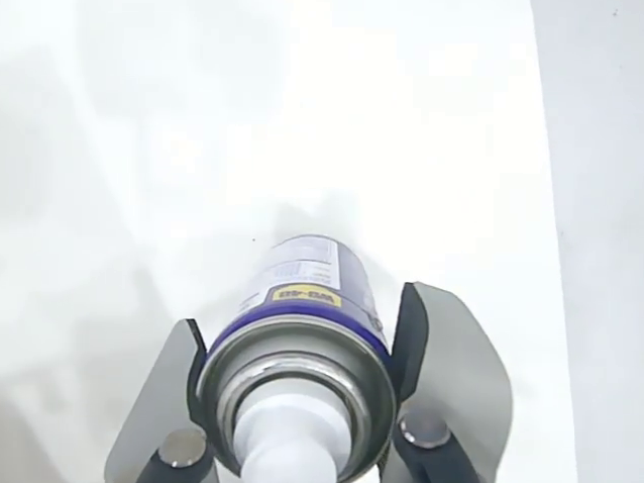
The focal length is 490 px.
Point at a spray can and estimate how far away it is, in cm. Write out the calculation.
Location: (294, 385)
Opposite edges: (201, 404), (387, 351)
Size in pixels = √((387 − 201)² + (404 − 351)²) = 193 px
True size ≈ 3.8 cm
Distance = focal length × true size ÷ size in pixels = 490 × 3.8 ÷ 193 = 9.6 cm
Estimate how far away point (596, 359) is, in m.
0.839
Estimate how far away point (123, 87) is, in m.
0.170
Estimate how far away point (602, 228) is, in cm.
77.6
